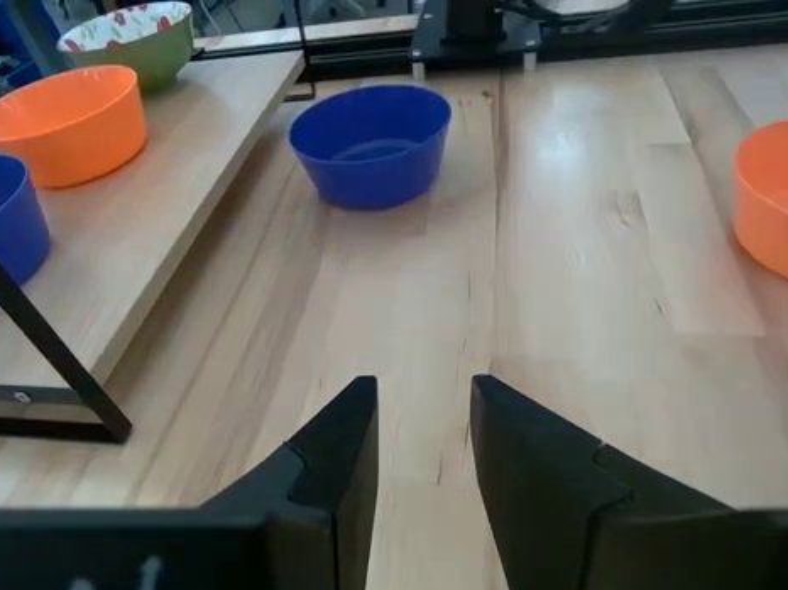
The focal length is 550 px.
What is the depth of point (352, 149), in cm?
45.4
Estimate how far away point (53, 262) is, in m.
0.329
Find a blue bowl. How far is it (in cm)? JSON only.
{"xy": [367, 134], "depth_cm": 45.3}
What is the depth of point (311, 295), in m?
0.343
